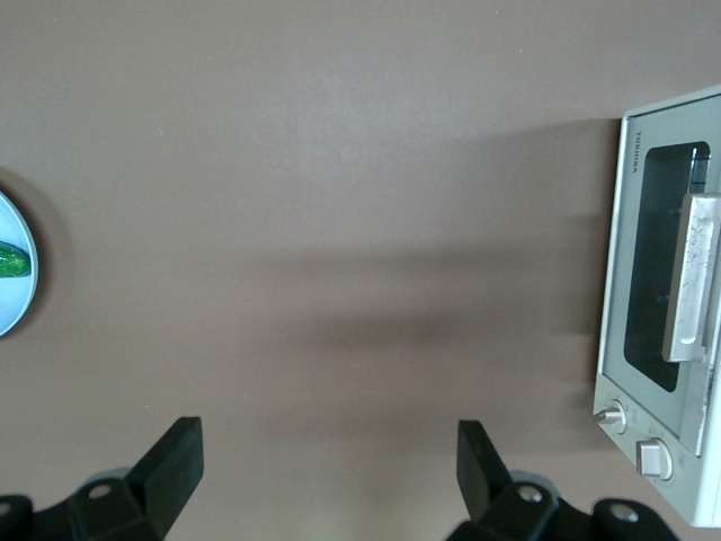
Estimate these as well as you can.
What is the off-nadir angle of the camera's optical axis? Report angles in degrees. 11
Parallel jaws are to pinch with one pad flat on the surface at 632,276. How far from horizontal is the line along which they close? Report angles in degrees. 1
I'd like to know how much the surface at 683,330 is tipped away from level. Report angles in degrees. 4
